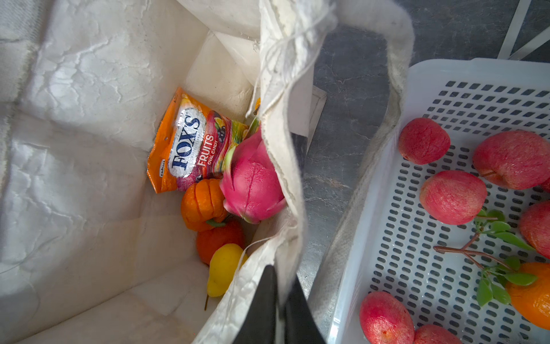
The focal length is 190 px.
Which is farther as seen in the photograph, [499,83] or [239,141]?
[239,141]

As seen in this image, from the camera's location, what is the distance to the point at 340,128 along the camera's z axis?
0.33 metres

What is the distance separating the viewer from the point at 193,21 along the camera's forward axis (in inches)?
8.52

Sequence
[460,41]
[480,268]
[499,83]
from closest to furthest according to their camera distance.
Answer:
1. [499,83]
2. [480,268]
3. [460,41]

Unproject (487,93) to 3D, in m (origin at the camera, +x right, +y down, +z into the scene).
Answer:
(0.220, -0.071, 0.201)

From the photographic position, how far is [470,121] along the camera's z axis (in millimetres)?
240

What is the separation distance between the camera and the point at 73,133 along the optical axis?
17.9 cm

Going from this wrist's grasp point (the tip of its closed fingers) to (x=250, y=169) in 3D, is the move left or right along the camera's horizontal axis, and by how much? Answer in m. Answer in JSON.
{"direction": "left", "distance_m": 0.029}

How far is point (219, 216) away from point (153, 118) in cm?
14.4

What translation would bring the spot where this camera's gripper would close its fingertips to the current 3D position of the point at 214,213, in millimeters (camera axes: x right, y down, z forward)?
(-86, 10, 169)

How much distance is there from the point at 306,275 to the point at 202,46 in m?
0.34

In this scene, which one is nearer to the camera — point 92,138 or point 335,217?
point 92,138

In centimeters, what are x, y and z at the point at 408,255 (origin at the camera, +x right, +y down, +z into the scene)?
(18.5, 11.9, 27.4)

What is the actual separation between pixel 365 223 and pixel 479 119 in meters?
0.19

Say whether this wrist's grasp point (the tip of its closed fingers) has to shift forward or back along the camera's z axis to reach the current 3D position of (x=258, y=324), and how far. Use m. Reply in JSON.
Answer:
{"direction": "back", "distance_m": 0.034}

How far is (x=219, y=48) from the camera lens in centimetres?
26.0

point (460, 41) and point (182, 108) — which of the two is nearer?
point (182, 108)

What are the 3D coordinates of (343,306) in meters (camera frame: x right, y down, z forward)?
(0.067, 0.134, 0.198)

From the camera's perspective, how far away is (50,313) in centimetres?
17.5

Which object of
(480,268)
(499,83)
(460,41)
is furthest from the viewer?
(460,41)

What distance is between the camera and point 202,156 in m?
0.26

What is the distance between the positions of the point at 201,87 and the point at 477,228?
392mm

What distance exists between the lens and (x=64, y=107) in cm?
16.5

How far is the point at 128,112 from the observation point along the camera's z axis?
0.673 ft

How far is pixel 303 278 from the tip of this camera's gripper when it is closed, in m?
0.25

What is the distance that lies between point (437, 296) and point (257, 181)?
277 millimetres

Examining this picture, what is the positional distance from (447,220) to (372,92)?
0.20 m
